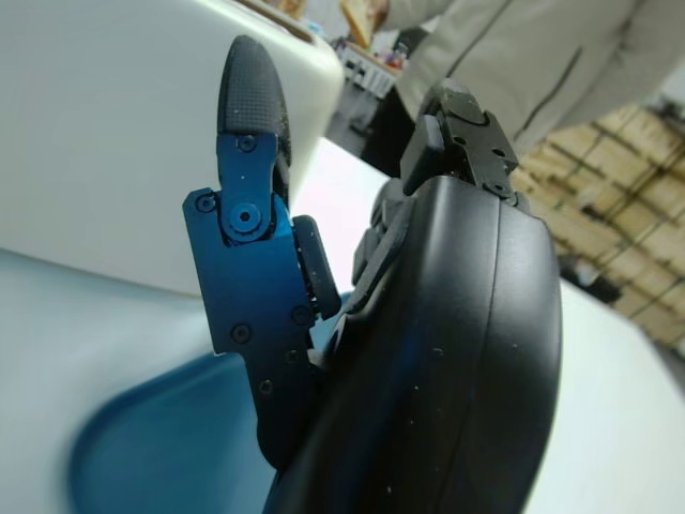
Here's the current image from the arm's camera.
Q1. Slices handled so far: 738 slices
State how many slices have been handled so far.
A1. 738 slices have been handled so far.

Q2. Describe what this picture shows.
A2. A black and blue robotic hand is seen close up over a white surface with a blue object on it, beside a large white object, with a person in a light jacket in the background.

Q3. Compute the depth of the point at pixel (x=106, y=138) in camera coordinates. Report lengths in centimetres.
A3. 14.1 cm

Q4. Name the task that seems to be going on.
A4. Possibly handling bread or making toast

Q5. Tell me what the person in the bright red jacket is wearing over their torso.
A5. The jacket is not bright red; it is a light beige or grey colour.

